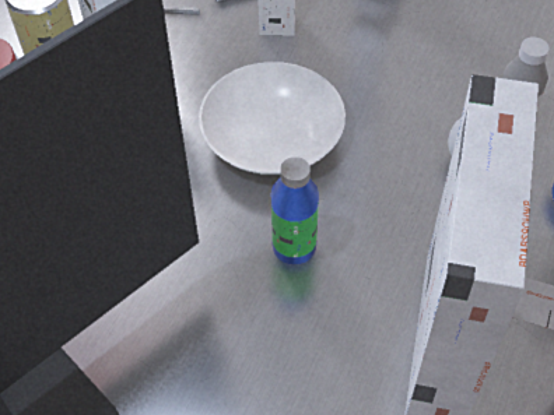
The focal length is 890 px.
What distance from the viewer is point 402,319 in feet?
3.121

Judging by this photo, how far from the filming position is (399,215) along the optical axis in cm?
103.0

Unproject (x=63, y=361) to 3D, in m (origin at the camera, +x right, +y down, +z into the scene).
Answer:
(-0.221, 0.159, 0.916)

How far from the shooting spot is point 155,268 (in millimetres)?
892

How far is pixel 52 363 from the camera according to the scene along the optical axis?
0.914 metres

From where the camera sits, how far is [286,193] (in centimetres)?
90.3

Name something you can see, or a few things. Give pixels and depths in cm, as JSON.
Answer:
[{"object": "box", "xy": [474, 255], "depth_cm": 65.2}]

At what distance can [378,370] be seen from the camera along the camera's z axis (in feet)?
3.006

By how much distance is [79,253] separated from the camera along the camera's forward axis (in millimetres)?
780

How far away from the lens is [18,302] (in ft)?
2.495
